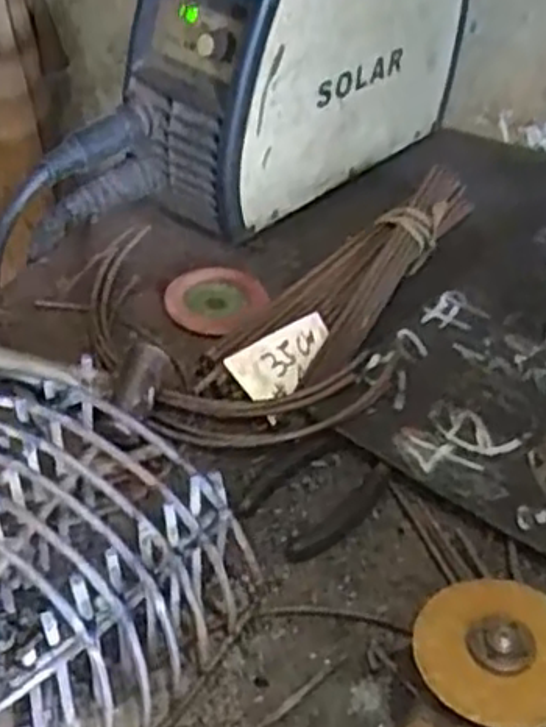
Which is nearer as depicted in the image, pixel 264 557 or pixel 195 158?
pixel 264 557

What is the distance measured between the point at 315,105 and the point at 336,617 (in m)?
0.44

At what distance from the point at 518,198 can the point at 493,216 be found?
62mm

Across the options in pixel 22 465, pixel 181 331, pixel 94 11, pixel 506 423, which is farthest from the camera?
pixel 94 11

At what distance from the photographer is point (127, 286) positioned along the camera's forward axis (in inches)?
29.19

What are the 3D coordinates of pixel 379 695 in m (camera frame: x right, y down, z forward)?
(0.057, 0.179, 0.503)

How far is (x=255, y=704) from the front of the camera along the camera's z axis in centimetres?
49.1

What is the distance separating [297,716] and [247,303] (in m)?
0.34

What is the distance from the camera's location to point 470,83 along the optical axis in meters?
1.02

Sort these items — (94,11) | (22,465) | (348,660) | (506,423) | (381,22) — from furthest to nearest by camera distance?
(94,11), (381,22), (506,423), (348,660), (22,465)

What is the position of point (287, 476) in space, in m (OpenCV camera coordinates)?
(0.009, 0.075, 0.609)

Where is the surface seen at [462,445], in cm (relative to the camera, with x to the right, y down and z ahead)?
(12.7, 5.5, 62.1)

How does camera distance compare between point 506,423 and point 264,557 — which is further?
point 506,423

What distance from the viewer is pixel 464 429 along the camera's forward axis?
0.63m

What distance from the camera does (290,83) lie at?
73.5cm

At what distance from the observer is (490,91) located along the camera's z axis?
1.01m

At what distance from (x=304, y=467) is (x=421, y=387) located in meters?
0.11

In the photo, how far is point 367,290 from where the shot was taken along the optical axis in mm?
734

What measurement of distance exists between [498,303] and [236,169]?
0.24 metres

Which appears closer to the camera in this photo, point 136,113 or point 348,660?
point 348,660

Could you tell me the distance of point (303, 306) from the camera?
70.1 centimetres

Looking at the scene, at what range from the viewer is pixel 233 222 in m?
0.79

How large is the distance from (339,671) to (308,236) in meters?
0.45
